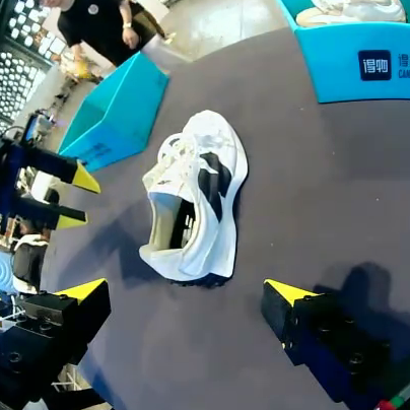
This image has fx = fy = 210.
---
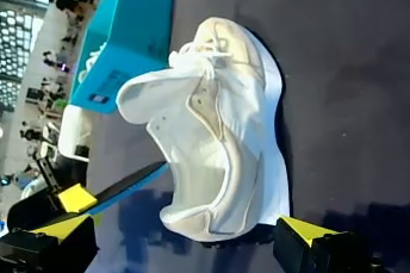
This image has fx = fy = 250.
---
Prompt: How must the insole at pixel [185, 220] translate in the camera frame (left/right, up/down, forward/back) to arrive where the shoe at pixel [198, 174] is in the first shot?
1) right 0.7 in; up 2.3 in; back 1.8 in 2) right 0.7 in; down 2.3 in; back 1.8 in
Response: 1

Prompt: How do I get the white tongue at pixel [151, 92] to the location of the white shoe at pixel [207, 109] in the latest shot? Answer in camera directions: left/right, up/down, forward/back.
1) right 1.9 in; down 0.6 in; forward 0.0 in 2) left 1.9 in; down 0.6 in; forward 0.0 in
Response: 1

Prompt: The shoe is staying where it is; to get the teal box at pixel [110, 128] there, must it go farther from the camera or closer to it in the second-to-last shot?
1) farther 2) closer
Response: 2

